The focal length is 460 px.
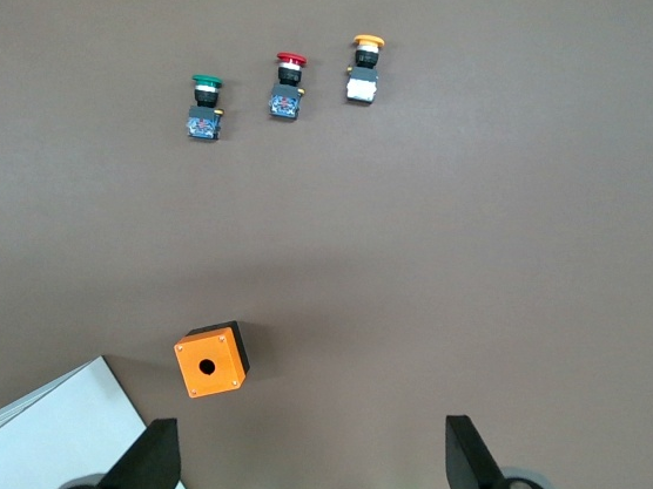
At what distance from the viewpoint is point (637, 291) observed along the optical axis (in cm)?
62.2

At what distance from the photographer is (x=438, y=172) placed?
61.3 cm

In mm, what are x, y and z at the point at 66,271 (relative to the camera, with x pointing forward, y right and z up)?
(663, -375, -39)

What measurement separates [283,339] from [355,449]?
207mm

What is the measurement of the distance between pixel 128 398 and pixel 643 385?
2.521ft

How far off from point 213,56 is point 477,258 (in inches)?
17.62

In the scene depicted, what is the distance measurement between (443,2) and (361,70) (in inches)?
5.49

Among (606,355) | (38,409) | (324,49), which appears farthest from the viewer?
(606,355)

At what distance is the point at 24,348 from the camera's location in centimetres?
68.4

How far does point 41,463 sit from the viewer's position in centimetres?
49.4

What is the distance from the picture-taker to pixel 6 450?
46.3cm

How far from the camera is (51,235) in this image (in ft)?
2.151

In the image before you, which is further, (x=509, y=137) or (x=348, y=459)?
(x=348, y=459)

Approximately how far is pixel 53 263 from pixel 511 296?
0.657 m

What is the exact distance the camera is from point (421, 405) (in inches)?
26.19

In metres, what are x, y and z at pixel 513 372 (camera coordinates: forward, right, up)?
(0.649, 0.275, -0.188)

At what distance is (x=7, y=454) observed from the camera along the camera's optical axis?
46.2cm

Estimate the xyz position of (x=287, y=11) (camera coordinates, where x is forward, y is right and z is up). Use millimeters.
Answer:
(593, -50, 300)

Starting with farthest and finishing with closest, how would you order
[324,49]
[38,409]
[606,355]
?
1. [606,355]
2. [324,49]
3. [38,409]

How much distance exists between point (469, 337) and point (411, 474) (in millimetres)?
238

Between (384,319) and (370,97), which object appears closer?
(370,97)

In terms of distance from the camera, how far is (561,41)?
0.579 m
